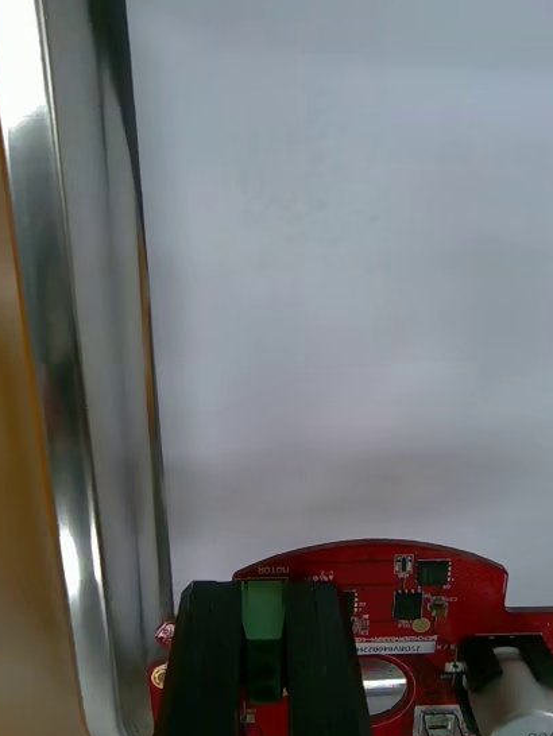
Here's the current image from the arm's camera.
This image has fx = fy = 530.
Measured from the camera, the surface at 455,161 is 13.0 centimetres away.
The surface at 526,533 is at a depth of 17.6 centimetres.
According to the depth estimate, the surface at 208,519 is 16.4 centimetres from the camera.
